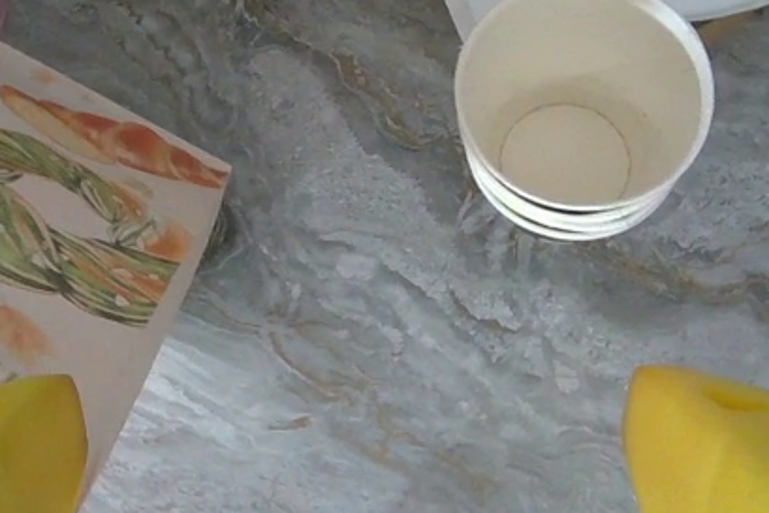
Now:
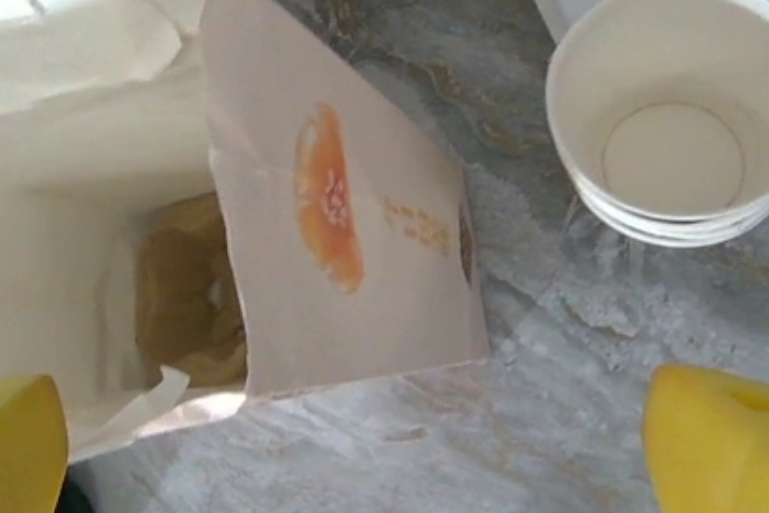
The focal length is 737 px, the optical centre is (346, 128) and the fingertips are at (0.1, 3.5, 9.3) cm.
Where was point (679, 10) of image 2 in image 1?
[584, 10]
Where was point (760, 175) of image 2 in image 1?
[646, 174]
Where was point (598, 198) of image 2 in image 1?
[497, 185]
